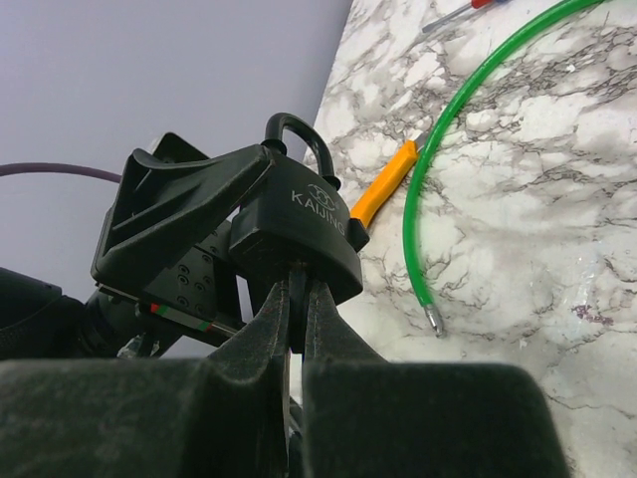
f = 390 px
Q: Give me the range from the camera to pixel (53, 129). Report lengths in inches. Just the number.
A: 22.6
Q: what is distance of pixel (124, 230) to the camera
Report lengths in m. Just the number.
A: 0.171
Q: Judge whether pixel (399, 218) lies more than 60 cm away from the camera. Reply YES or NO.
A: NO.
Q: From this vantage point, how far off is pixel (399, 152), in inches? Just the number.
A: 17.5
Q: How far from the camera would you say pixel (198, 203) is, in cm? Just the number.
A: 15.1
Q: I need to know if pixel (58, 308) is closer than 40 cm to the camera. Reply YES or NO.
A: YES.
